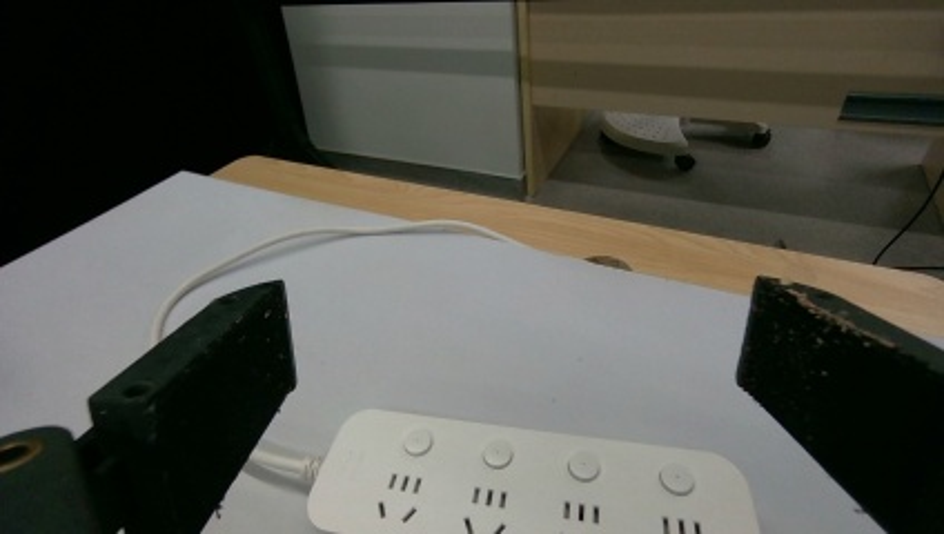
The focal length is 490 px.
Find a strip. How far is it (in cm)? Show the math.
Pixel: (524, 477)
Opposite edges: (321, 471), (740, 471)
Size in the image = 740 - 321 = 419 px
Physical size ≈ 20.3 cm
Depth = focal length · physical size / size in the image = 490 · 20.3 / 419 = 23.7 cm
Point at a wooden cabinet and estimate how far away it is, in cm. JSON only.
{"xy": [722, 56], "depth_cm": 121.5}
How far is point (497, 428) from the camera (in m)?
0.257
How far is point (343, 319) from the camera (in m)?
0.389
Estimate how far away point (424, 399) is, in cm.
31.7
